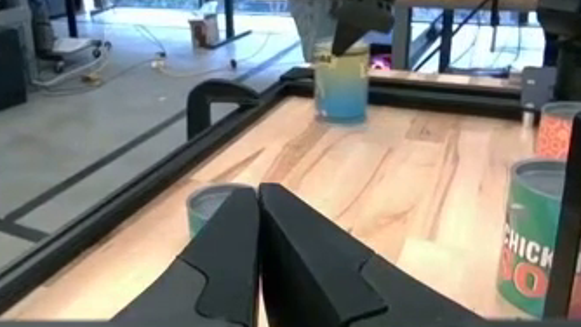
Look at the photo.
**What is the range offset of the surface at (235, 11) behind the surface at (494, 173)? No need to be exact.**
457 cm

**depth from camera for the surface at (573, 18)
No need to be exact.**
67 cm

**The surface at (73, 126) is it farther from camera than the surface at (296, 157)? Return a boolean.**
true

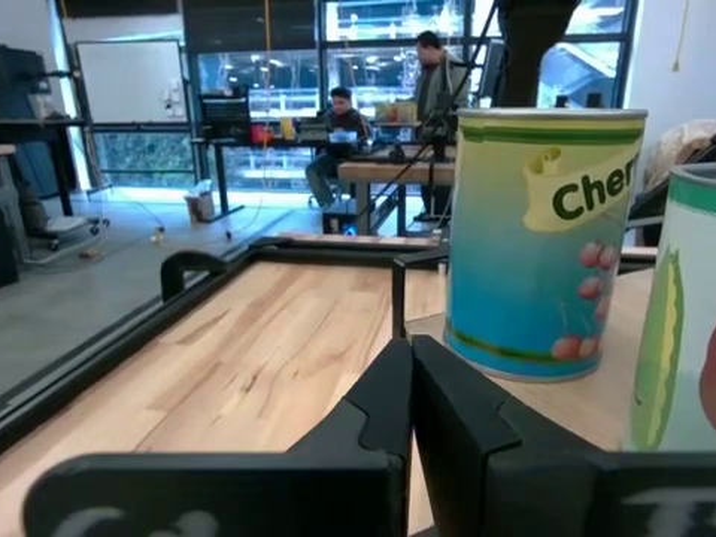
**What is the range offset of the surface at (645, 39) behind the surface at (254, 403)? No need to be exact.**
420 cm

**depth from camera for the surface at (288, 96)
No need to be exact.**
489 cm

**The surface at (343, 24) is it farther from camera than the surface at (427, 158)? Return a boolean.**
true

